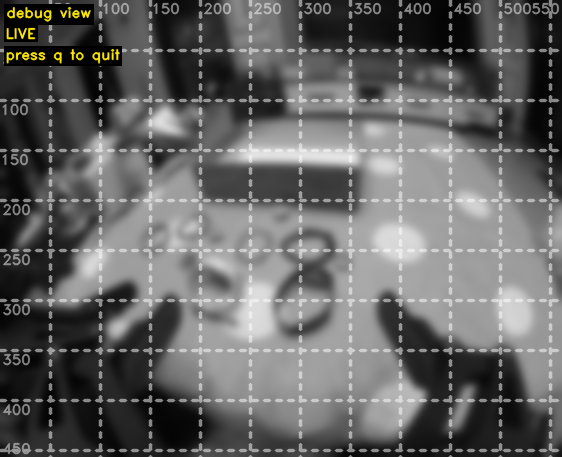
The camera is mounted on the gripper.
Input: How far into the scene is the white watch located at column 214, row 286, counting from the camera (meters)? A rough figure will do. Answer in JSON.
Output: {"estimate_m": 0.27}
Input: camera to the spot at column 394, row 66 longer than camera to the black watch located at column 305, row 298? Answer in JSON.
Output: {"estimate": true}
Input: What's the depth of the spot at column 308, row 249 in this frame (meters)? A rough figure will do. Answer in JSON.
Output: {"estimate_m": 0.29}
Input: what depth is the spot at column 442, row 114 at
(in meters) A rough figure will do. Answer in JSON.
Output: {"estimate_m": 1.47}
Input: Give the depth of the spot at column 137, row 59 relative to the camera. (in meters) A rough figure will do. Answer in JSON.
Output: {"estimate_m": 1.86}
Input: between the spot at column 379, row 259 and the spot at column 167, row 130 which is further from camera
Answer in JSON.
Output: {"estimate": "spot at column 167, row 130"}
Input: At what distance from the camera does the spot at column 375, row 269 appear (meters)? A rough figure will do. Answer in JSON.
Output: {"estimate_m": 0.25}
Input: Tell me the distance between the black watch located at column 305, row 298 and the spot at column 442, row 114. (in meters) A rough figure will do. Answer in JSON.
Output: {"estimate_m": 2.11}
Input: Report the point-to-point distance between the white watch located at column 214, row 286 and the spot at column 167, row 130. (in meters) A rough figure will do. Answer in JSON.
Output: {"estimate_m": 0.44}
